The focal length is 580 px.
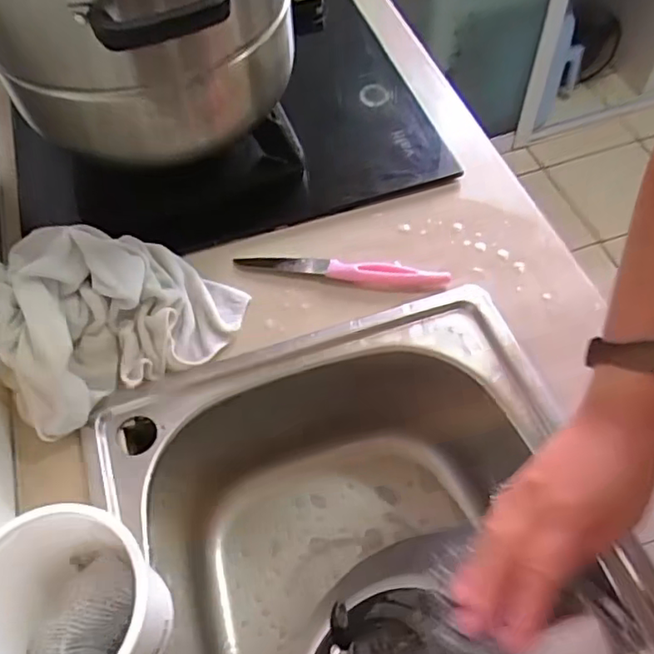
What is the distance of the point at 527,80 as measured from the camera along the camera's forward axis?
1.776 metres

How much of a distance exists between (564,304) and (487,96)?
4.541ft

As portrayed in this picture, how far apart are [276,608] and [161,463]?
190mm

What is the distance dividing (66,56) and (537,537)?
1.518 ft

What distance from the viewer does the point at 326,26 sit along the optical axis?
2.684 ft

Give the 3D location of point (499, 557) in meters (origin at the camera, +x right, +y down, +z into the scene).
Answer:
(0.106, 0.142, 0.347)

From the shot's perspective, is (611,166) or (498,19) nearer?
(498,19)

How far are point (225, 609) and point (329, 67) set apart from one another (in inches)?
27.85

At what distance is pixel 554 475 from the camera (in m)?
0.357

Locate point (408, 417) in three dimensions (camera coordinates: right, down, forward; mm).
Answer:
(80, 90, 566)

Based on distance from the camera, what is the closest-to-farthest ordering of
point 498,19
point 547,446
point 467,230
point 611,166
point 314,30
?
point 547,446
point 467,230
point 314,30
point 498,19
point 611,166

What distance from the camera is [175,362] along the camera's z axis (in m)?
0.490

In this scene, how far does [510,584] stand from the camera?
0.333 metres

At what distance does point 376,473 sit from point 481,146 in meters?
0.357

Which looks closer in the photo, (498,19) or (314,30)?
(314,30)

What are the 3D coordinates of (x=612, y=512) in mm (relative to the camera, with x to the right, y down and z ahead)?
(170, 111, 341)

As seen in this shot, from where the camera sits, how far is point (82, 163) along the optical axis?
53.7 centimetres

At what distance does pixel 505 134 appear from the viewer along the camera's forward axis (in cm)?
187.2

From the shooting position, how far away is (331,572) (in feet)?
1.792

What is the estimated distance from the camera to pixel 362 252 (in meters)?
0.564

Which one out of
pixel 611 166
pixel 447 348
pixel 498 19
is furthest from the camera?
pixel 611 166

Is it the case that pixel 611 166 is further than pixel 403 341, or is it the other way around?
pixel 611 166

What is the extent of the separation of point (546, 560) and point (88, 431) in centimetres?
35.2
